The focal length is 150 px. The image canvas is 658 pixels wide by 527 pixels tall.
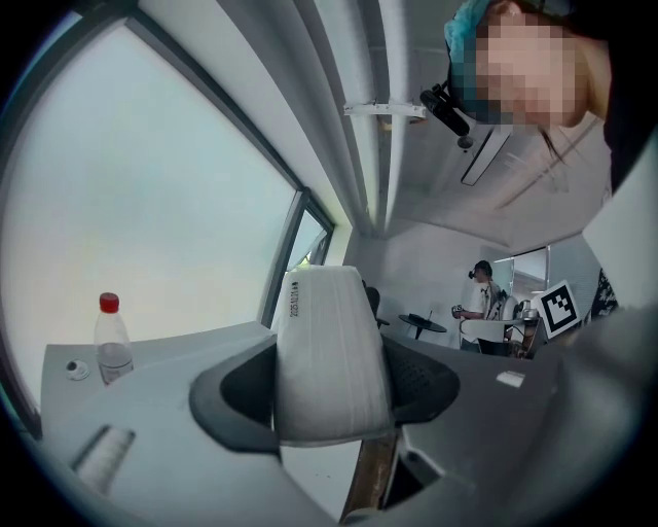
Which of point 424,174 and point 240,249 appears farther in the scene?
point 424,174

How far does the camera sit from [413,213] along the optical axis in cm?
275.0

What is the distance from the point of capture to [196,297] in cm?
69.8

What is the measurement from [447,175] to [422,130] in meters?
0.959

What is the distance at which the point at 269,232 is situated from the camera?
1162 mm

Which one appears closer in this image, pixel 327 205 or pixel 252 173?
pixel 252 173

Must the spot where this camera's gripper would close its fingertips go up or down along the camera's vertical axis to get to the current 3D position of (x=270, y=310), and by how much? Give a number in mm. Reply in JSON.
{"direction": "down", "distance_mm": 365}

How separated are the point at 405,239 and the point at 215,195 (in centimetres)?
288.0

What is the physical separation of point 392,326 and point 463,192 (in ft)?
10.082

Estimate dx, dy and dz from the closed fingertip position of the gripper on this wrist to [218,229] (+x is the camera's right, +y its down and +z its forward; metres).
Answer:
(-0.625, -0.231, 0.640)

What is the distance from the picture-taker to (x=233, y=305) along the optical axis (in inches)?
38.15

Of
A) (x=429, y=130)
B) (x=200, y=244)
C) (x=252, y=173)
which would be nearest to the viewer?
(x=200, y=244)

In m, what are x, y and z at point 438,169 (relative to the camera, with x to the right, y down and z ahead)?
(1.879, -1.573, 2.108)

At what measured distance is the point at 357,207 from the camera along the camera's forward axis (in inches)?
75.57

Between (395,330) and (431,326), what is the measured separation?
2.322 ft

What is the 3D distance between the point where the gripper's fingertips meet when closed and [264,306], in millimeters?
1307

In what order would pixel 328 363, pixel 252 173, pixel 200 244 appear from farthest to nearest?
pixel 252 173 > pixel 200 244 > pixel 328 363

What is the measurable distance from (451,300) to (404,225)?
1.628 m

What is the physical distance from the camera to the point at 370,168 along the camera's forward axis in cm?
109.8

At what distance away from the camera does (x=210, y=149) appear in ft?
1.828

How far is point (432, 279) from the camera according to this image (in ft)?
8.105

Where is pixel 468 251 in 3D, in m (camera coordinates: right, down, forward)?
(2.616, -0.172, 2.336)

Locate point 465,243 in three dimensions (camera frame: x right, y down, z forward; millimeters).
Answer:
(2579, -330, 2374)

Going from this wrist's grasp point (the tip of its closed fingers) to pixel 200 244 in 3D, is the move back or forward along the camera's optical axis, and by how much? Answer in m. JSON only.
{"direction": "forward", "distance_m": 0.563}

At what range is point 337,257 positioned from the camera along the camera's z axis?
2.067m

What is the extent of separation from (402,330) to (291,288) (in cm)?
299.7
